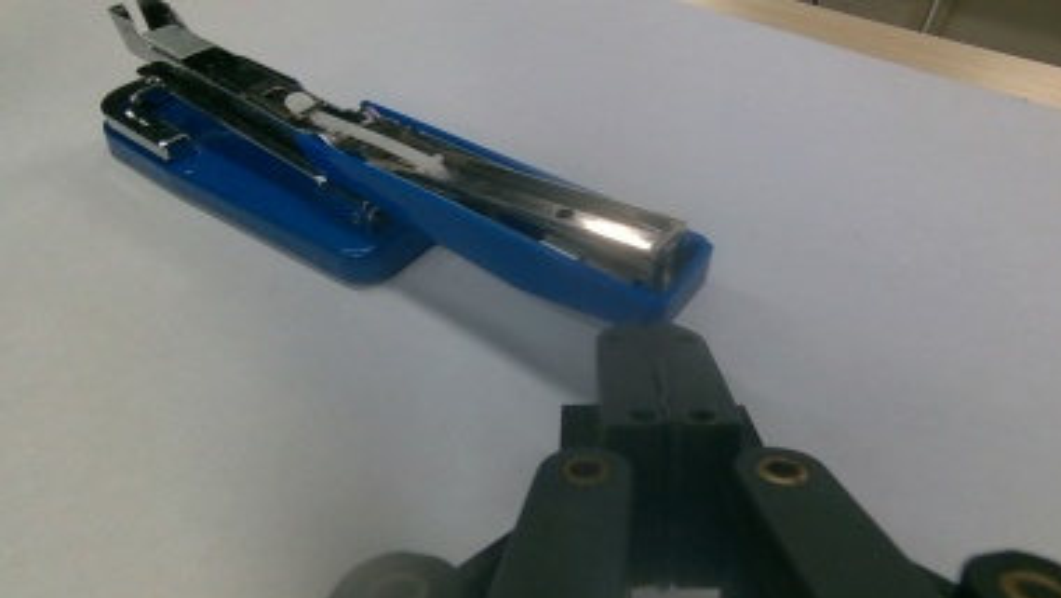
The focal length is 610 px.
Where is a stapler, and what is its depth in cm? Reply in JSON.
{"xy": [350, 185], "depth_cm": 16.3}
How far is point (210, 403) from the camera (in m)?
0.143
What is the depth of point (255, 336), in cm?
15.6
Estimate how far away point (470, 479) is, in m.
0.131
